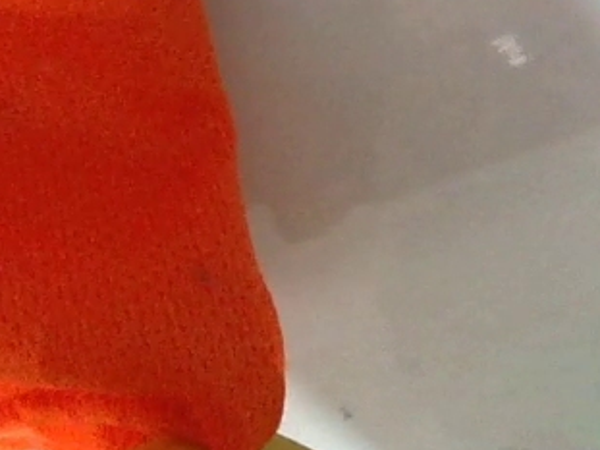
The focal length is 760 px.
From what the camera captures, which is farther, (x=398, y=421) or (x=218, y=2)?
(x=398, y=421)

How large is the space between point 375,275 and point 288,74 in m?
0.034

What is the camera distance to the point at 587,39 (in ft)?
0.337

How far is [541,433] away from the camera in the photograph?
0.447 ft

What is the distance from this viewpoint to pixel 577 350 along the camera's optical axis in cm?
12.8

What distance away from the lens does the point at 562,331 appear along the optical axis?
12.6 cm

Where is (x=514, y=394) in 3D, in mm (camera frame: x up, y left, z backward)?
(-28, -35, -131)

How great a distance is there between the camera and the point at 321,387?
12.6cm

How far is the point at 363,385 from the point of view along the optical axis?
0.415 ft

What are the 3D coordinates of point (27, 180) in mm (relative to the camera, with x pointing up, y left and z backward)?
(6, 36, -97)

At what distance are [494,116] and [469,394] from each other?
0.049 metres

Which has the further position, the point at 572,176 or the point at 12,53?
the point at 572,176

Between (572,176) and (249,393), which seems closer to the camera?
(249,393)

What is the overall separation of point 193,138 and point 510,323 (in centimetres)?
6.0

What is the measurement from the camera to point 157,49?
0.094 m

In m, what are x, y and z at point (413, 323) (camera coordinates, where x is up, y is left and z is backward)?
(-0.015, -0.017, -0.122)

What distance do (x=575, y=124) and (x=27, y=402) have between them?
8.7 centimetres

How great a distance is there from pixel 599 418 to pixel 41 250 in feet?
0.319

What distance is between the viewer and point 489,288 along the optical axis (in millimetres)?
120

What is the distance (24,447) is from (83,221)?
0.043m

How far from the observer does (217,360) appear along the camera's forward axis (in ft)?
0.301
